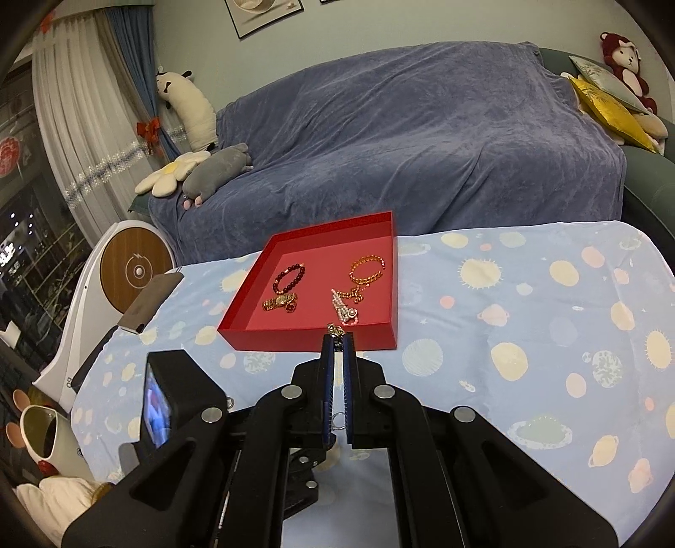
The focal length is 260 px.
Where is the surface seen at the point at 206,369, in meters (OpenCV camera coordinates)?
(-0.201, 0.146, 0.341)

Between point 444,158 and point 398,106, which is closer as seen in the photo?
point 444,158

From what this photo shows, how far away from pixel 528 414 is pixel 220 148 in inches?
74.85

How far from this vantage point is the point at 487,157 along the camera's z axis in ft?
2.23

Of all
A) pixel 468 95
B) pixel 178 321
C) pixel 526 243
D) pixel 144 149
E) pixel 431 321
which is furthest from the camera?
pixel 144 149

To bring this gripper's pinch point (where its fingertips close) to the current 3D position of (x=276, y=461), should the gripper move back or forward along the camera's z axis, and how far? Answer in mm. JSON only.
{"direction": "back", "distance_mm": 78}

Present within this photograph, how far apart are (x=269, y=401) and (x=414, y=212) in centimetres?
82.1

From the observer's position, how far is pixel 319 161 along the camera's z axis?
1021 millimetres

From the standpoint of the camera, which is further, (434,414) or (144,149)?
(144,149)

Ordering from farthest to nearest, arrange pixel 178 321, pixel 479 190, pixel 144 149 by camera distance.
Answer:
pixel 144 149
pixel 479 190
pixel 178 321

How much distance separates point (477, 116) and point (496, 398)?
44.00 inches

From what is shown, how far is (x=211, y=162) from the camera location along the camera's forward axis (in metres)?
1.17

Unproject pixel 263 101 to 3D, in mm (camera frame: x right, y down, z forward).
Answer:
(-457, -1053, 1286)

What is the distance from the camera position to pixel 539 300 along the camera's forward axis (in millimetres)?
258

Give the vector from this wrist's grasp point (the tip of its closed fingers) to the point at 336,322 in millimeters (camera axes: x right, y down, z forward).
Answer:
(-3, 29, 216)

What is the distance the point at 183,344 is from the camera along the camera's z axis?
40.0 cm

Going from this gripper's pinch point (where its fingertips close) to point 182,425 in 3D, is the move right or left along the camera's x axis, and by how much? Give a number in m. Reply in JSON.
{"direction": "left", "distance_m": 0.071}

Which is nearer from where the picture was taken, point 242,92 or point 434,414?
point 434,414

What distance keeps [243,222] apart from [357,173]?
52.0 centimetres

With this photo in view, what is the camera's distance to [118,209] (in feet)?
3.79

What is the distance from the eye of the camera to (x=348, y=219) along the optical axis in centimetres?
45.4

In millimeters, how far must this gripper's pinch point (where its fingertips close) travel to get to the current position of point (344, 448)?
157

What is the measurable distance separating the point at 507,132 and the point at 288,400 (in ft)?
3.58

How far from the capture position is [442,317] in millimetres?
299

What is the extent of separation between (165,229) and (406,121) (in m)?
1.32

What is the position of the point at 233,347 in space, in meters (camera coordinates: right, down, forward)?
(-0.154, 0.108, 0.352)

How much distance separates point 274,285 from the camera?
44.5 centimetres
